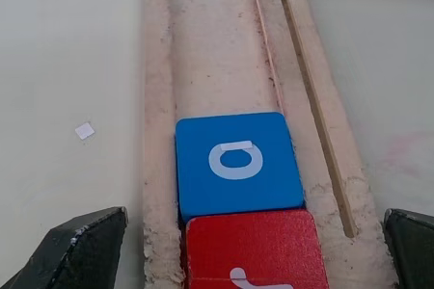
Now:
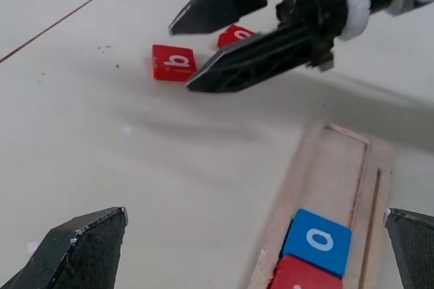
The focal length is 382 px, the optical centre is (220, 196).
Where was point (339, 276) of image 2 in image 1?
moved
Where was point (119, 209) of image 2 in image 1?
on the gripper
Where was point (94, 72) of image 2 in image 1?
out of view
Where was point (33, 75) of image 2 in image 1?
out of view
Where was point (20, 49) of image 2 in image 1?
out of view
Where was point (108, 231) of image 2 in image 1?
on the gripper
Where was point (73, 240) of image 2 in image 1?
on the gripper
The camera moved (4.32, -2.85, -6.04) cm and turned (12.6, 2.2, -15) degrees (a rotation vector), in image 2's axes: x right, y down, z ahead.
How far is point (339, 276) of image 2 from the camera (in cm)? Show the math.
Same point in image 1: it moved, so can't triangulate
Depth ≈ 18.1 cm
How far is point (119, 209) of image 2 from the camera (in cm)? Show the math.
Same point in image 1: it moves with the camera, so can't triangulate
Depth ≈ 9.8 cm
